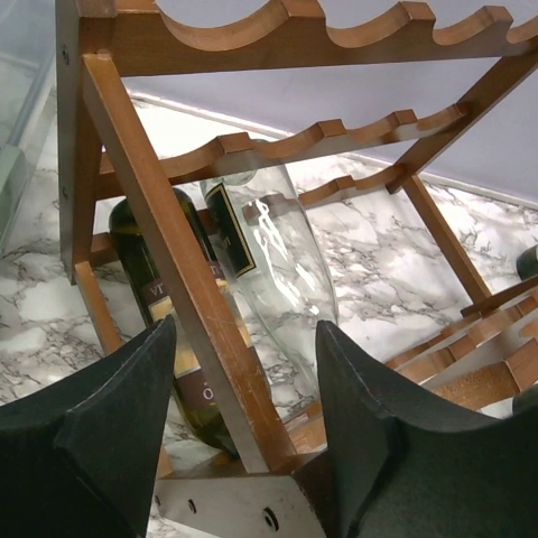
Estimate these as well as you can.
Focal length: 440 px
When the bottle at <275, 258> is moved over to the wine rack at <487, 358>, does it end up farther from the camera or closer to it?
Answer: Closer.
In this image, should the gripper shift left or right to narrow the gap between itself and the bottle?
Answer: Right.
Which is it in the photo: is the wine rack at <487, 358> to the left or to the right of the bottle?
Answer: Right.
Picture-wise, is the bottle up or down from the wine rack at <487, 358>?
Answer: Up.
